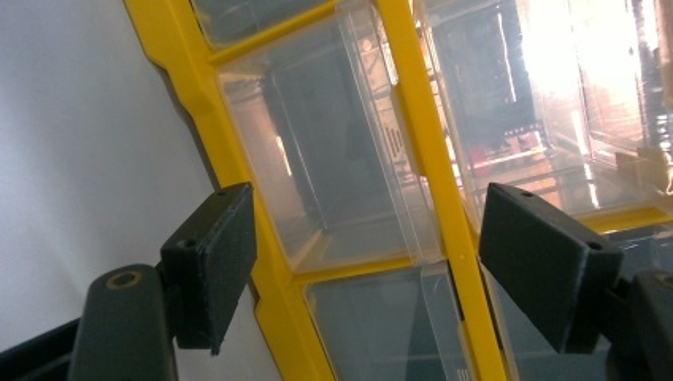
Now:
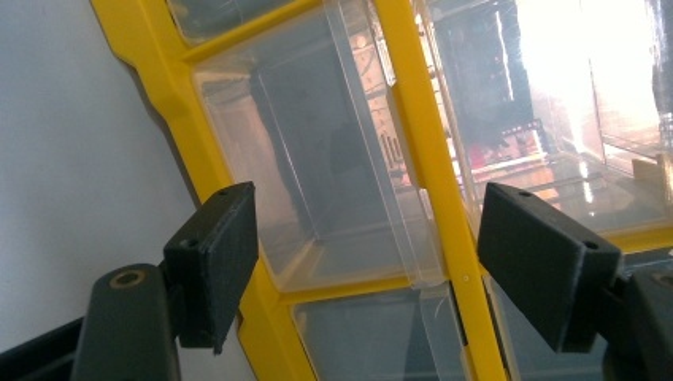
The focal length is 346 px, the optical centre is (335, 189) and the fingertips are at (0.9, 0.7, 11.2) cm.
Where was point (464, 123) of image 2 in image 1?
[464, 123]
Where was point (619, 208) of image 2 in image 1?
[602, 194]
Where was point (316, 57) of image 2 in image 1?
[325, 60]
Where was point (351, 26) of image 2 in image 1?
[358, 31]
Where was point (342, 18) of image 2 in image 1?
[351, 25]
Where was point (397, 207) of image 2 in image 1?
[402, 199]
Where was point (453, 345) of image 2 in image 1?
[451, 320]
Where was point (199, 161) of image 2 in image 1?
[222, 154]
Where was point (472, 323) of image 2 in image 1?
[468, 300]
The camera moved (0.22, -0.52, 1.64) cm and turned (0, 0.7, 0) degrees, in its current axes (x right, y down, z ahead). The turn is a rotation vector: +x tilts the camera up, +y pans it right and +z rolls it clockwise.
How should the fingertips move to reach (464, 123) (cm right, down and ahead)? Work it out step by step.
In image 1: (464, 123)
Lens distortion: small
With the camera's turn undone = (464, 123) rotated by (0, -0.7, 0) degrees = (459, 123)
Shift in x = 459 - 464 = -5 px, too small to triangulate
Estimated depth ≈ 13.5 cm
Right of the camera = (x - centre x) * depth / focal length = (464 - 335) * 13.5 / 346 = 5.0 cm
Down from the camera = (y - centre y) * depth / focal length = (123 - 189) * 13.5 / 346 = -2.6 cm
Offset = (right, down, depth) - fingertips = (5.0, -2.6, 13.5) - (0.9, 0.7, 11.2) = (4.1, -3.3, 2.3) cm
Between the fingers? no
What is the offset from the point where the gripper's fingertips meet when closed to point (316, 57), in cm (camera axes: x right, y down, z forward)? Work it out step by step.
In image 1: (325, 60)
Lens distortion: small
With the camera's turn undone = (325, 60) rotated by (0, -0.7, 0) degrees = (321, 60)
Shift in x = 321 - 316 = 5 px, too small to triangulate
Estimated depth ≈ 13.6 cm
Right of the camera = (x - centre x) * depth / focal length = (316 - 335) * 13.6 / 346 = -0.7 cm
Down from the camera = (y - centre y) * depth / focal length = (57 - 189) * 13.6 / 346 = -5.2 cm
Offset = (right, down, depth) - fingertips = (-0.7, -5.2, 13.6) - (0.9, 0.7, 11.2) = (-1.6, -5.9, 2.4) cm
Between the fingers? no
